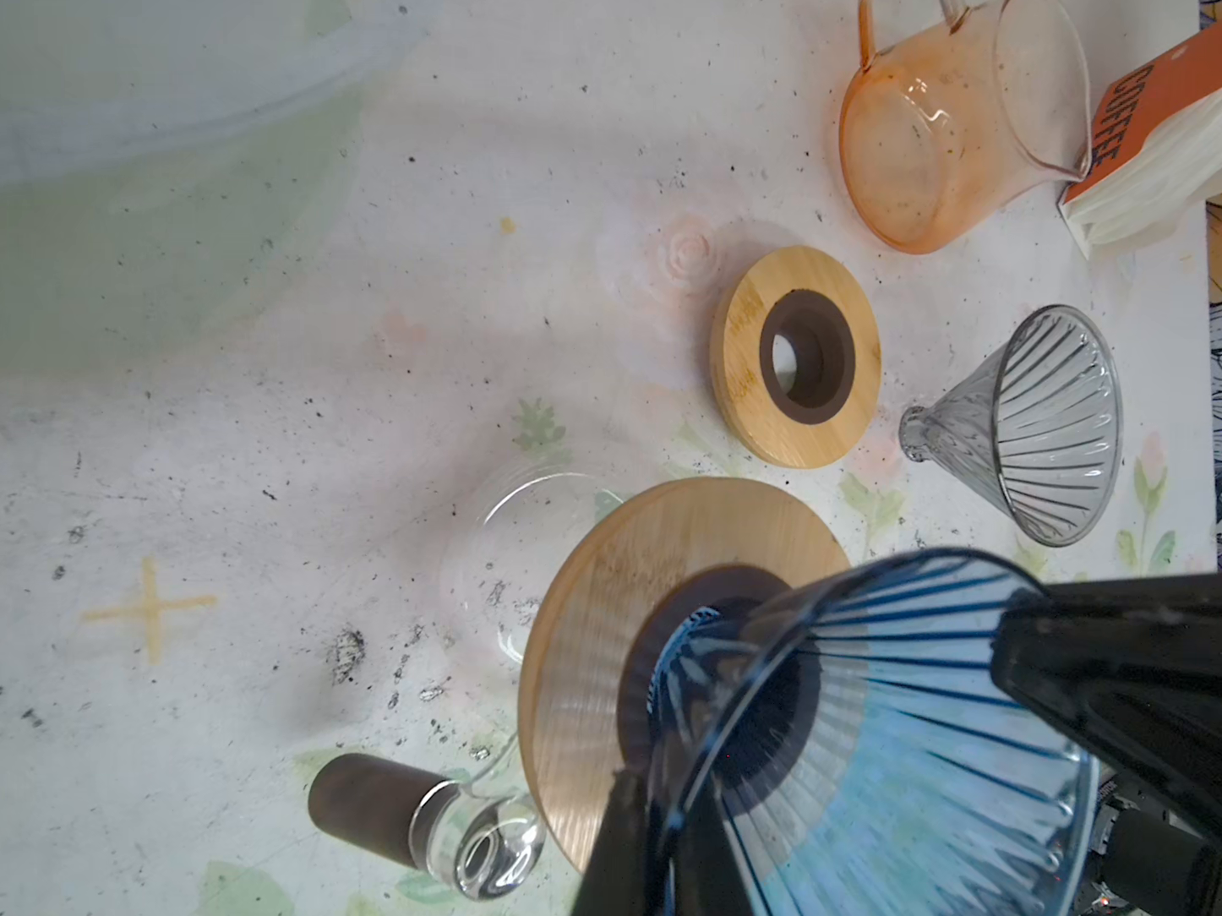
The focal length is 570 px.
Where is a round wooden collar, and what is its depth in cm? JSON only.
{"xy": [651, 558], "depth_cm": 13.2}
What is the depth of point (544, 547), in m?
0.246
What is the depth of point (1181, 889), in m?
0.387
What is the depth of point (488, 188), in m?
0.231
